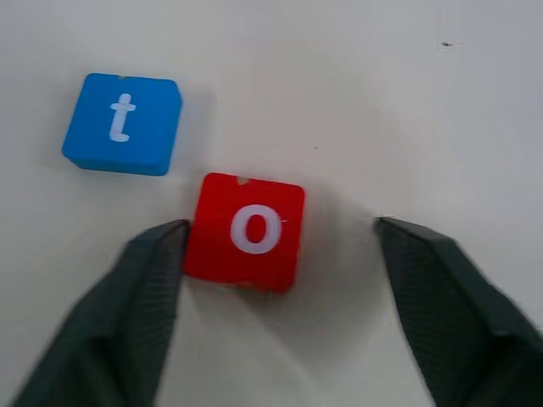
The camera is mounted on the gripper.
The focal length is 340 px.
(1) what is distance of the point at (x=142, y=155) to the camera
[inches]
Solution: 4.0in.
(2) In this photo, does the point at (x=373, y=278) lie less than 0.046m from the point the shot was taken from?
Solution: Nope.
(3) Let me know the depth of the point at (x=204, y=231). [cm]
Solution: 9.6cm.
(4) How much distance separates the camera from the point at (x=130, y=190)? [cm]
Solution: 11.1cm.
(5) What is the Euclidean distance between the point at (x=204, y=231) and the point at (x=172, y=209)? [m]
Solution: 0.019m.
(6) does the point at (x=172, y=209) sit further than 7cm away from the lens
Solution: Yep.
